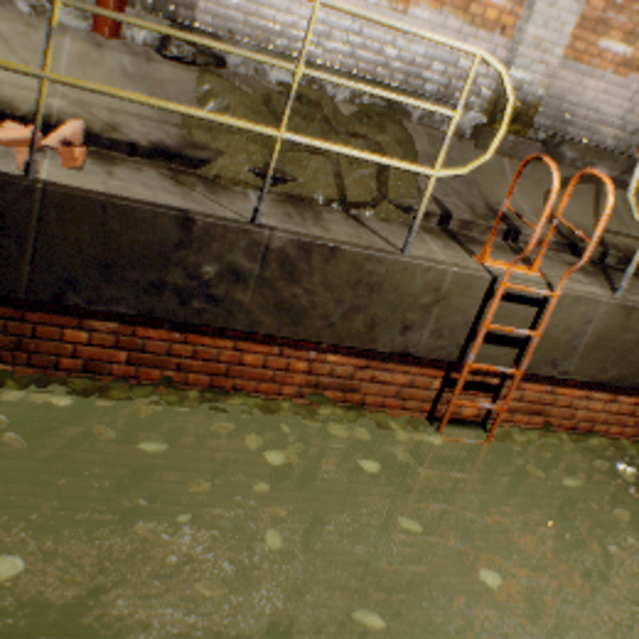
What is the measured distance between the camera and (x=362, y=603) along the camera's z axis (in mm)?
6295

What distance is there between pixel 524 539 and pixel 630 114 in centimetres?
415

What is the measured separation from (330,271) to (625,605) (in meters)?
4.98

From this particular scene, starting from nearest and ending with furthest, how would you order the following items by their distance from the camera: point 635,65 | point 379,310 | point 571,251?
point 379,310
point 571,251
point 635,65

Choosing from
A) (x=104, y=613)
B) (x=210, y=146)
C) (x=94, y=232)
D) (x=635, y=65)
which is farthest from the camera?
(x=635, y=65)

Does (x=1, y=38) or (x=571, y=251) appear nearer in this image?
(x=1, y=38)

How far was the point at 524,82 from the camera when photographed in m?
6.86

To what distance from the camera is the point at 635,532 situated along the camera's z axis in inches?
275

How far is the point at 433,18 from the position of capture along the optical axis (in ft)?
21.6

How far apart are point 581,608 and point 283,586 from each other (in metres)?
3.05

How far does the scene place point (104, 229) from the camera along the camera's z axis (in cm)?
442

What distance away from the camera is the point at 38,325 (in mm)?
4679

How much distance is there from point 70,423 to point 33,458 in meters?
0.34

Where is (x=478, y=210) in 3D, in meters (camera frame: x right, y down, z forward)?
(1.27, -0.87, 6.18)

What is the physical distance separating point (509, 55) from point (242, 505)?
14.5 feet

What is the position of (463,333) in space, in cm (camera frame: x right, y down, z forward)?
(100, 9, 536)

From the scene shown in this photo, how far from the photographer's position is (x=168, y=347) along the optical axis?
4950 mm

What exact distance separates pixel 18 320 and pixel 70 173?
2.96ft

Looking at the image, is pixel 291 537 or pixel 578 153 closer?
pixel 291 537

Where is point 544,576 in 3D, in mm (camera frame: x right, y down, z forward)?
(2034, 2305, 6973)

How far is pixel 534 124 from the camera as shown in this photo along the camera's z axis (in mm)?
7279

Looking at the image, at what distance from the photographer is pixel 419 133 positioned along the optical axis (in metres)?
6.75

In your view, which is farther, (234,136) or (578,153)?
(578,153)
